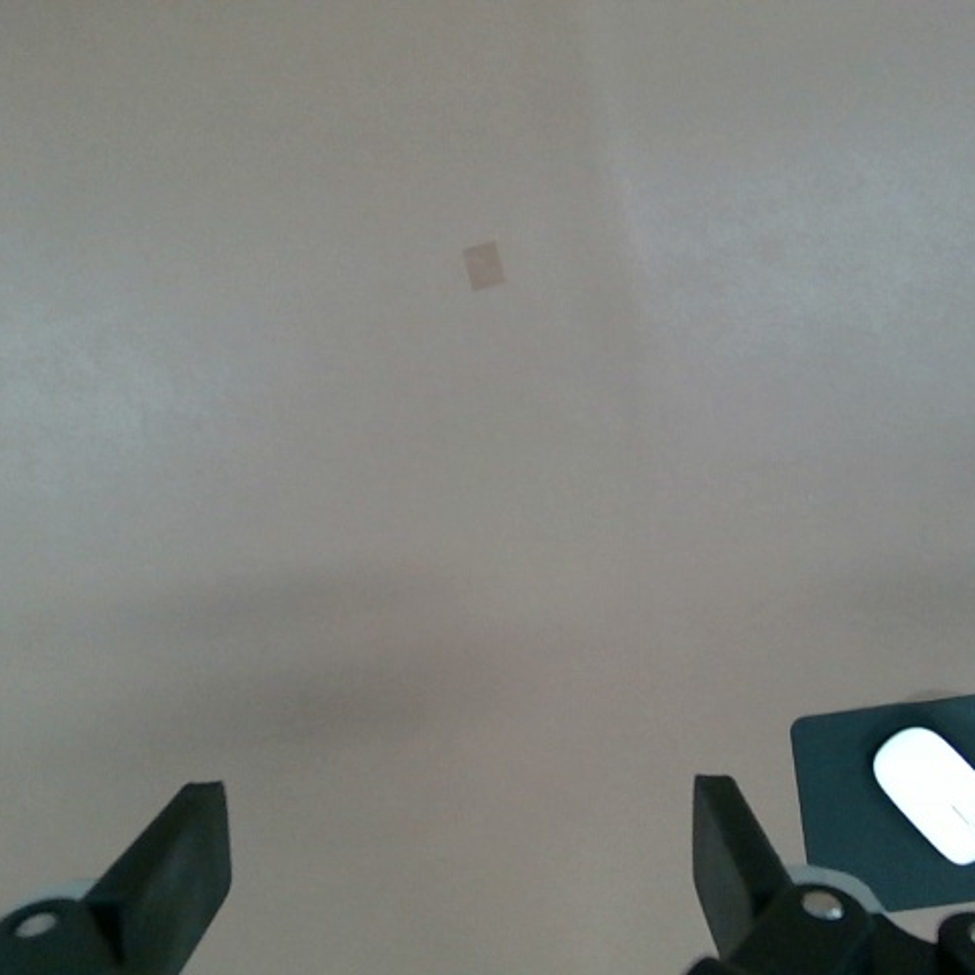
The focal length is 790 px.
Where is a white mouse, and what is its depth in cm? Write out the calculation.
Location: (941, 797)
Endpoints: (912, 822), (969, 764)
Apparent size = sqrt((969 - 912)^2 + (822 - 764)^2) = 81 px
Real size ≈ 5.7 cm
Depth = focal length * real size / apparent size = 790 * 5.7 / 81 = 55.6 cm
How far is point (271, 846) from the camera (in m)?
0.60
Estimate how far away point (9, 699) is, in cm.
59.2
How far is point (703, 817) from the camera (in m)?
0.14
